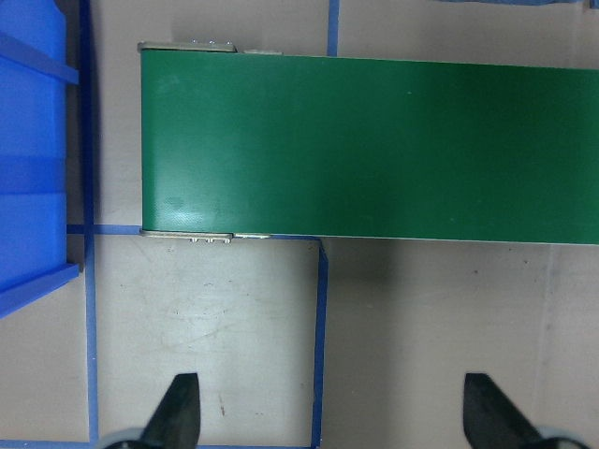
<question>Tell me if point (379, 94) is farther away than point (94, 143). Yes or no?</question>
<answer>No</answer>
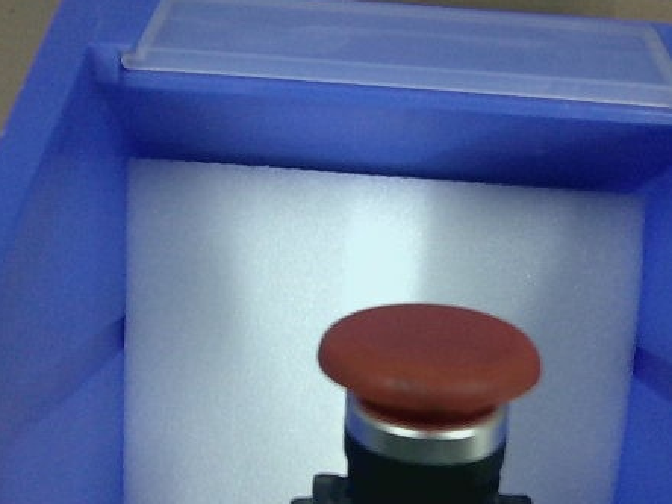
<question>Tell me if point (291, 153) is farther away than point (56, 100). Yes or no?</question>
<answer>Yes</answer>
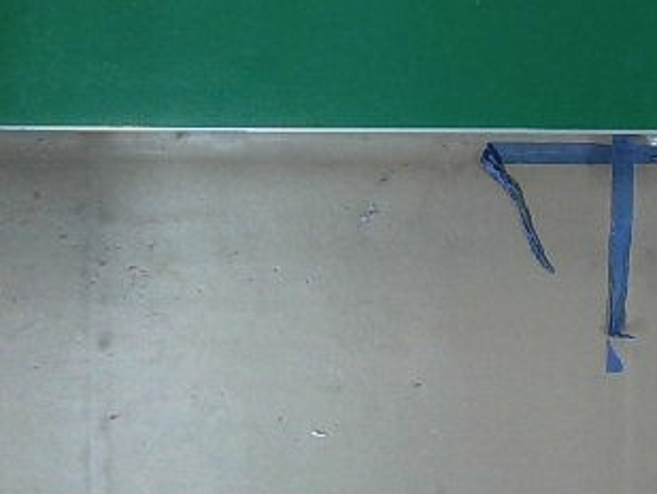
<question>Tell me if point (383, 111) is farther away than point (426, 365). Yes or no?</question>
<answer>No</answer>
